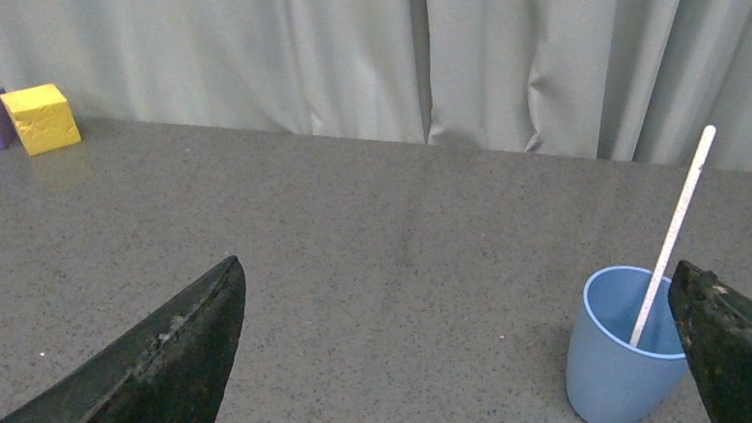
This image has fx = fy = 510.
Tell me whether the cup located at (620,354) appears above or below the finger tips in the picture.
below
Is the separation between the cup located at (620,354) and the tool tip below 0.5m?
yep
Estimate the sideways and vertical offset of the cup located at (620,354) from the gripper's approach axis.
right by 0.120m and down by 0.178m
